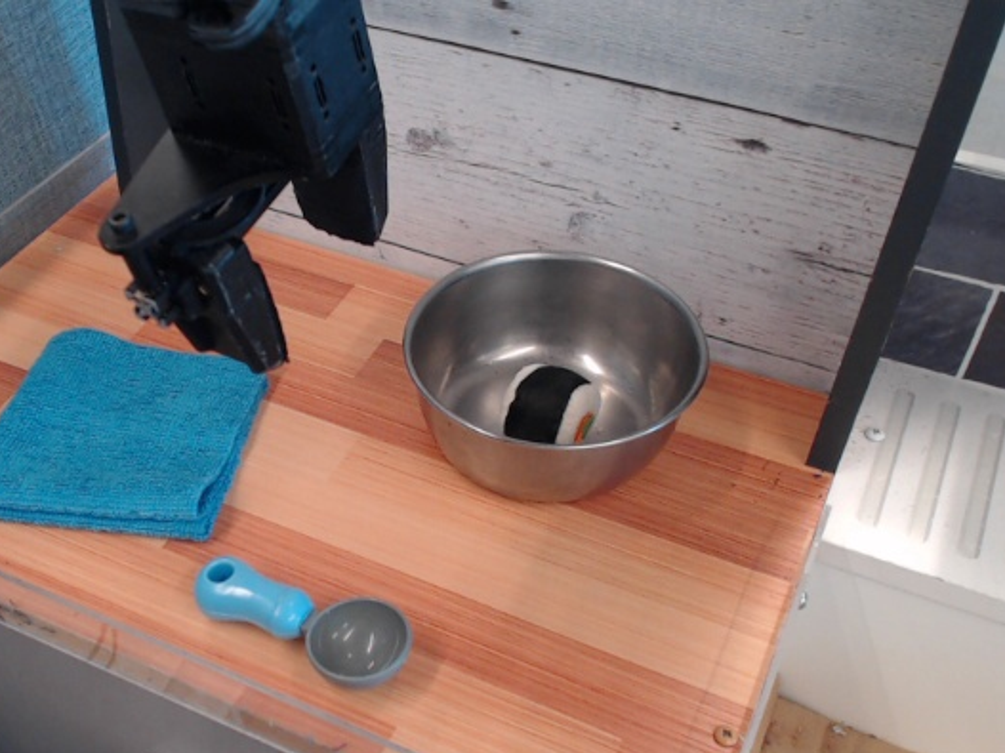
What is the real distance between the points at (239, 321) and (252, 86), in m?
0.060
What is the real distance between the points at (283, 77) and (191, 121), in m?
0.038
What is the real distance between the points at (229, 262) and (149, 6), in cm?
5.9
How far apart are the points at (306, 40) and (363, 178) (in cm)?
8.1
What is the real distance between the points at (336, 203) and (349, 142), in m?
0.069
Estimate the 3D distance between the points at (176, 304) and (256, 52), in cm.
6.5
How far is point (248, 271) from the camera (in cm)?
28.6
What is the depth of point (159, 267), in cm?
27.5
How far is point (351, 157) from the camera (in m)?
0.318
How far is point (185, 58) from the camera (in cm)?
25.7
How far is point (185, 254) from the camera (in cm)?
27.5
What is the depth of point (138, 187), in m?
0.271
